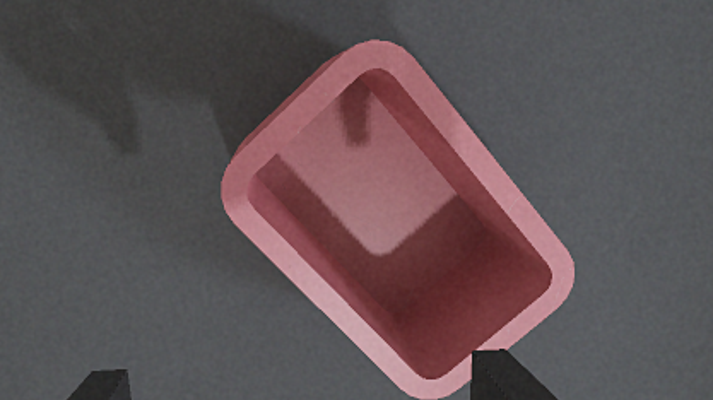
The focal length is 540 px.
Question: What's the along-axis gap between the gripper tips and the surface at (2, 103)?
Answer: 11.0 centimeters more.

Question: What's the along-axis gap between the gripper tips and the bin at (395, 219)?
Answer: 11.2 centimeters more.

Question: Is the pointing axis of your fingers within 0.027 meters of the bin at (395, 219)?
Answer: no

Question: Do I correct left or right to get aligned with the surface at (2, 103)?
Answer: The surface at (2, 103)? left.

